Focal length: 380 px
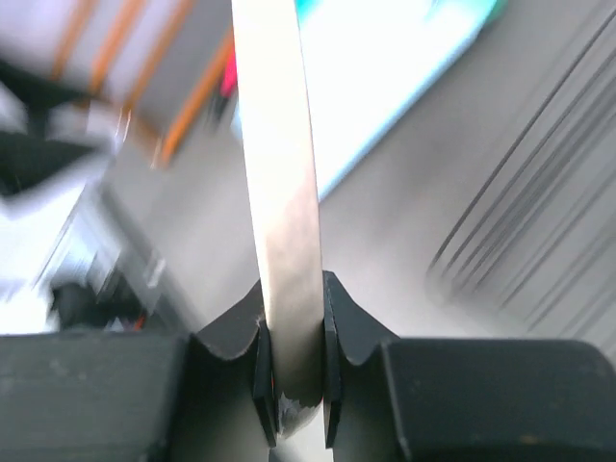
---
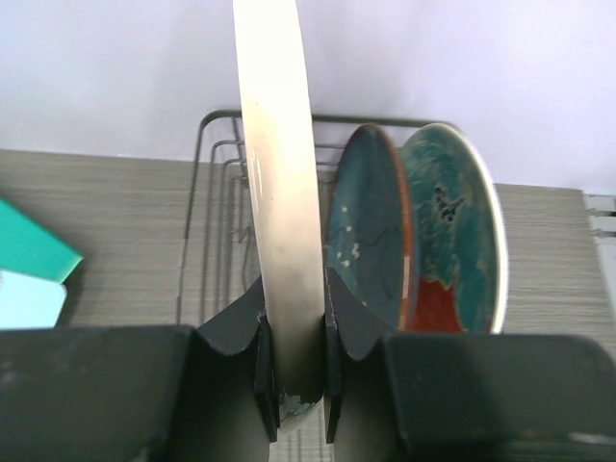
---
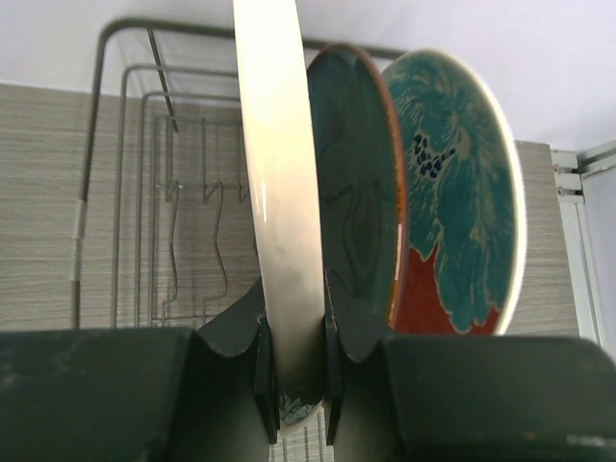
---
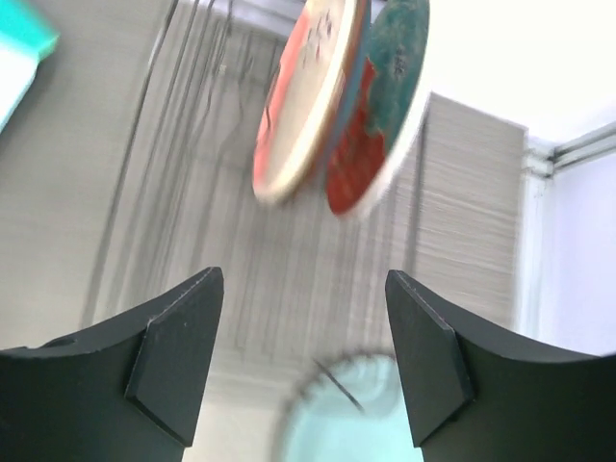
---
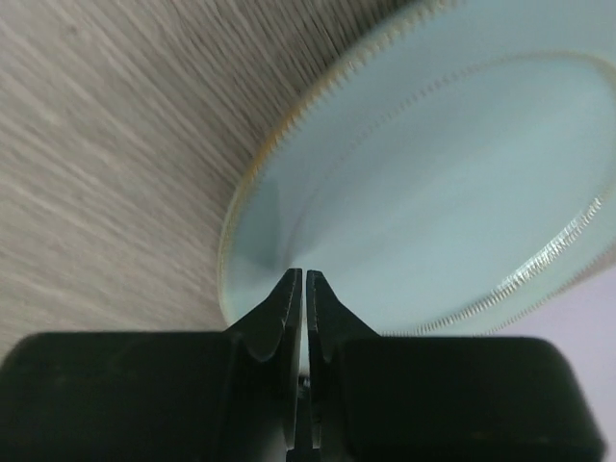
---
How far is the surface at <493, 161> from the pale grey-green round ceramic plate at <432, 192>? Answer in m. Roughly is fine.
0.03 m
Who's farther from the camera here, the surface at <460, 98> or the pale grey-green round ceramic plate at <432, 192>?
the pale grey-green round ceramic plate at <432, 192>
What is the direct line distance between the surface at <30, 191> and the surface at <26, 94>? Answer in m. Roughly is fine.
0.03 m
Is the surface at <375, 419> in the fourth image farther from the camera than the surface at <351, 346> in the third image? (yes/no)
yes
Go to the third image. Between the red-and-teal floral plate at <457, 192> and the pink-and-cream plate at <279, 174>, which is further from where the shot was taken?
the red-and-teal floral plate
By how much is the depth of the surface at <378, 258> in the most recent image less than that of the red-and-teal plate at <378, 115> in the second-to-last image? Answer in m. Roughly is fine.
0.18 m
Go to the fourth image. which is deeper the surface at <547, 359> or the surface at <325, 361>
the surface at <325, 361>
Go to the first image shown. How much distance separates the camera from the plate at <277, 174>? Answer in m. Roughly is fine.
0.08 m
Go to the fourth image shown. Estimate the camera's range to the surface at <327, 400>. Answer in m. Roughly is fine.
0.41 m
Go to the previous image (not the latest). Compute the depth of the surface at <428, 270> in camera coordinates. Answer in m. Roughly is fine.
0.47 m
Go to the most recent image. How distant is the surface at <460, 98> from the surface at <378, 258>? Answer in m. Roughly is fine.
0.08 m
